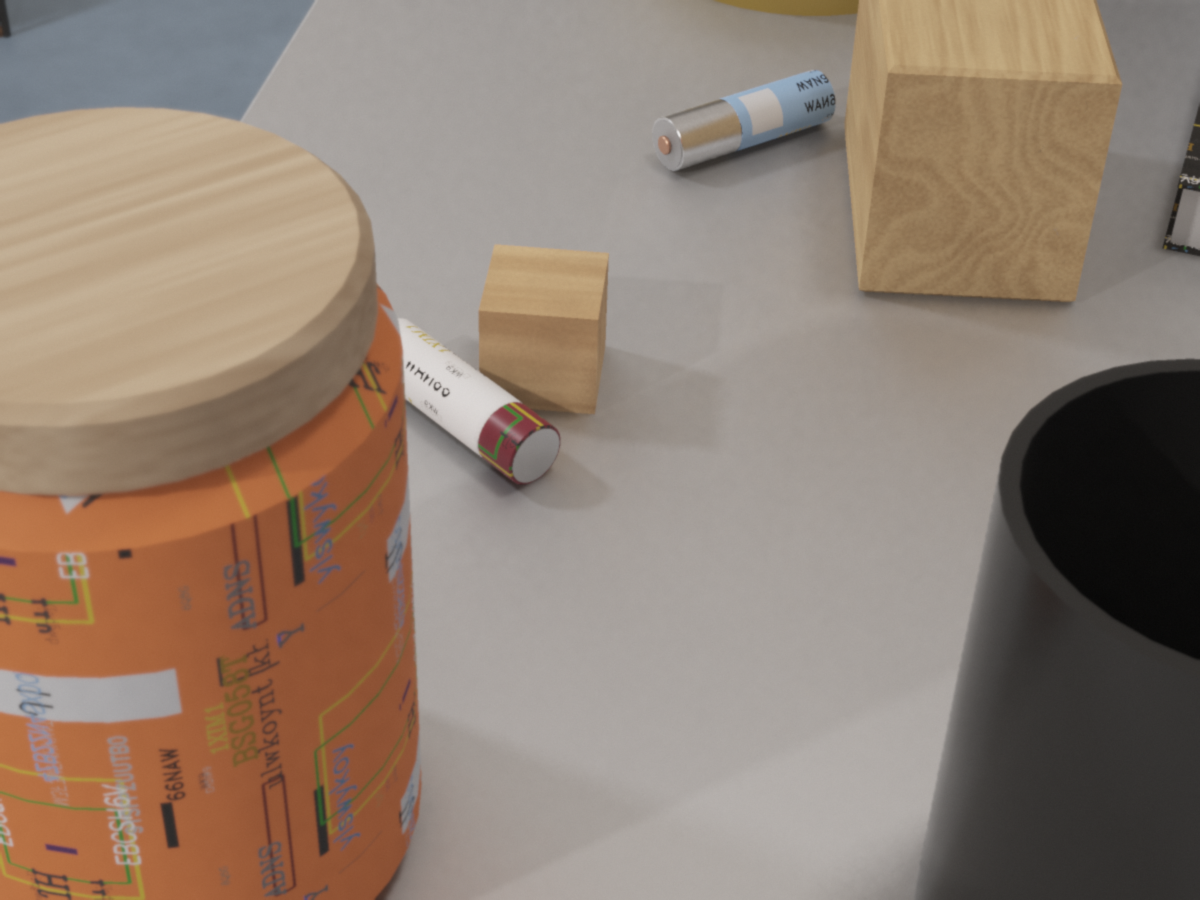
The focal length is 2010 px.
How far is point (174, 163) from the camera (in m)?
0.291
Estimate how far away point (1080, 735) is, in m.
0.273
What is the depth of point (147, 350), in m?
0.256
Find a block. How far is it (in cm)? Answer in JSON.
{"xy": [977, 144], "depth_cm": 45.3}
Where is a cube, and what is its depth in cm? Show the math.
Location: (545, 326)
Edges: (479, 324), (605, 333)
Size in pixels = sqrt((605 - 479)^2 + (333 - 324)^2) = 126 px
Real size ≈ 2.7 cm
Distance from the camera = focal length * real size / size in pixels = 2010 * 2.7 / 126 = 43.1 cm
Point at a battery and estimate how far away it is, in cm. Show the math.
Location: (743, 120)
Edges: (736, 94), (752, 145)
Size in pixels = sqrt((752 - 736)^2 + (145 - 94)^2) = 53 px
Real size ≈ 1.4 cm
Distance from the camera = focal length * real size / size in pixels = 2010 * 1.4 / 53 = 53.1 cm
